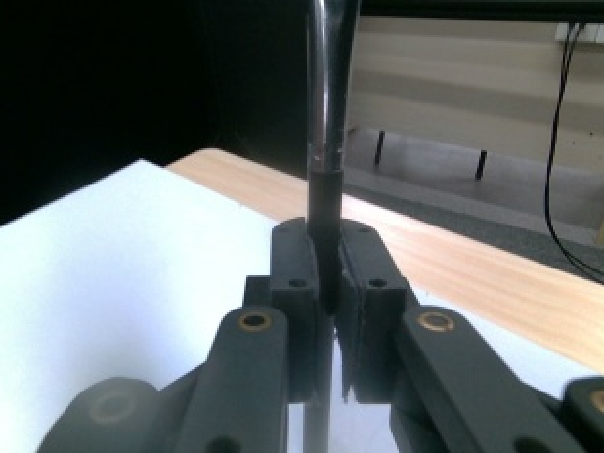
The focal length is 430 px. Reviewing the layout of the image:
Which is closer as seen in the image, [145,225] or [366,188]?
[145,225]

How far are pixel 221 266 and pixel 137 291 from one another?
69 millimetres

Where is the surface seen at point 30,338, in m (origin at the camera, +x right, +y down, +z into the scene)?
(-0.197, 0.082, 0.298)

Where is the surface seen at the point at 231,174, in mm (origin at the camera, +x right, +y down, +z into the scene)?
(-87, -64, 521)

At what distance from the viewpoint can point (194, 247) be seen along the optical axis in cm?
37.0

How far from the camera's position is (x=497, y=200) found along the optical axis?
1.538 meters

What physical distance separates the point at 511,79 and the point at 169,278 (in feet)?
3.825

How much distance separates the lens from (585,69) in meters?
1.066

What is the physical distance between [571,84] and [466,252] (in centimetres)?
99.3

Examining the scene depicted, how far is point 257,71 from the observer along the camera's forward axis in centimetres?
106.5

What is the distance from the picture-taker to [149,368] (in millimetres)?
269

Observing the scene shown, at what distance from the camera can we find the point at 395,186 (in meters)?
1.679

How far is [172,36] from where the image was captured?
843 mm

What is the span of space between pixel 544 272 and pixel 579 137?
3.355ft

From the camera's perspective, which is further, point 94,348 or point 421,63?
point 421,63

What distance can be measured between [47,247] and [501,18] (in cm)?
84.6

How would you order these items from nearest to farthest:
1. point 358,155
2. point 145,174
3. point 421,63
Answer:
point 145,174 < point 421,63 < point 358,155

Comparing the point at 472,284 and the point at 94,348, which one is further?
the point at 472,284

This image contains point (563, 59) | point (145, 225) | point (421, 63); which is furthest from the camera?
point (421, 63)

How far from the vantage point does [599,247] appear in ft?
4.240

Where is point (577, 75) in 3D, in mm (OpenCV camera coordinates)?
(687, -379, 1082)

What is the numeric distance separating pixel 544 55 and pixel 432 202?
594 mm

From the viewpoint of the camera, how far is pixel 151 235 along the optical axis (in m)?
0.391
